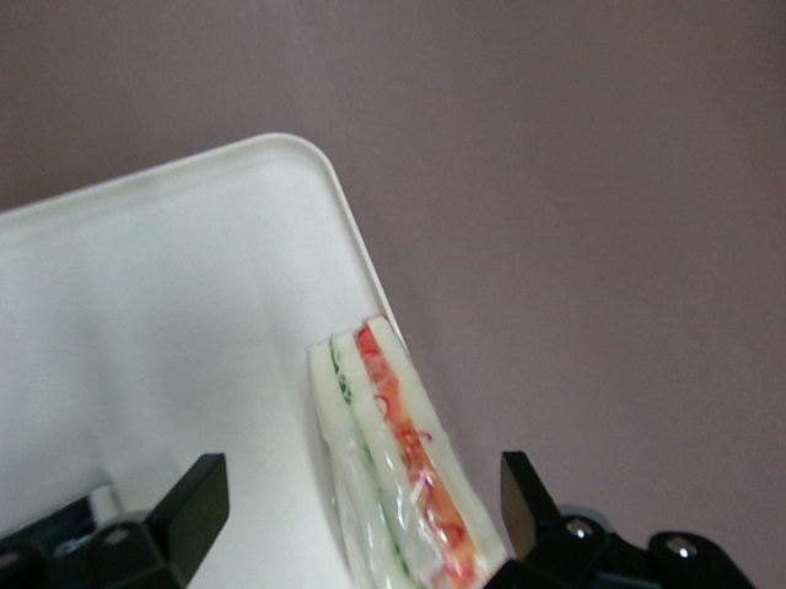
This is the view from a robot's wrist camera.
Prompt: Checking alignment with the tray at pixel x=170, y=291: does the arm go left or right?
Response: Left.

Prompt: Advance the TCP 200 mm along its approach direction: would it remain short of the tray?
Response: No.

Prompt: Find the gripper-frame vertical offset from the pointing axis to the tray.
Response: Up by 41 mm.

